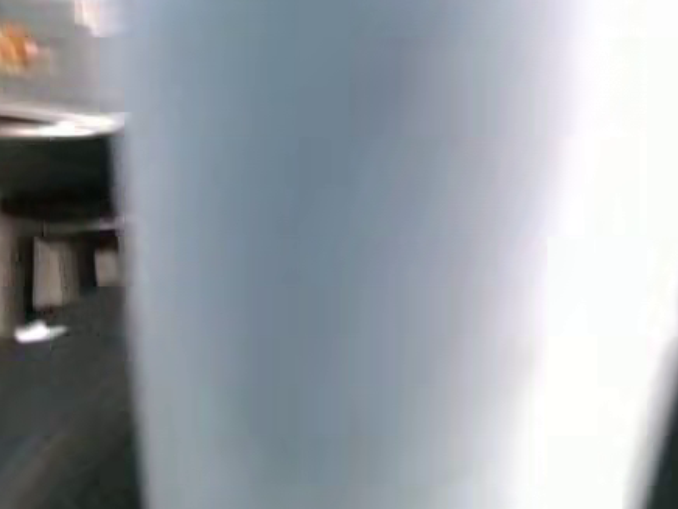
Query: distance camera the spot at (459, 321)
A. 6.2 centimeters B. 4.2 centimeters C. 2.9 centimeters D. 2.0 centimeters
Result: A
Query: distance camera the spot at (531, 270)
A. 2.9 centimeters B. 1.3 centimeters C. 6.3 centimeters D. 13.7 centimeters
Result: C
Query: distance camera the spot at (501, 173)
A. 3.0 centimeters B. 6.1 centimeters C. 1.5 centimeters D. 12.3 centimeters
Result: B
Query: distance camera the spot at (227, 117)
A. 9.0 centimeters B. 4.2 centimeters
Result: A
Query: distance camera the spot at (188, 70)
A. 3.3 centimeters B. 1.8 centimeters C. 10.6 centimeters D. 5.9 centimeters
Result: C
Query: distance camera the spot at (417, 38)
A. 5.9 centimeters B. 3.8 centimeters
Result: A
